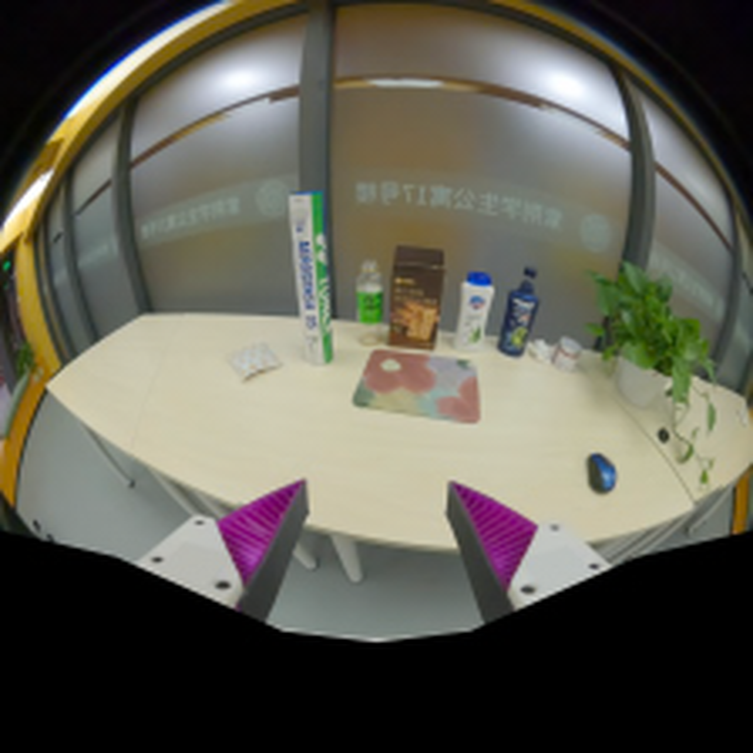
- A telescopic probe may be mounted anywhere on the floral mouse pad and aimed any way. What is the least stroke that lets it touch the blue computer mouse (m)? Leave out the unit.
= 0.243
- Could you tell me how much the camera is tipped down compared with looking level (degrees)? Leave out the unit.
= 39
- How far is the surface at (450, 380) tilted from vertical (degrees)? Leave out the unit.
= 89
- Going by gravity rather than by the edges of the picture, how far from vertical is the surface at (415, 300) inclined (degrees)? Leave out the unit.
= 1
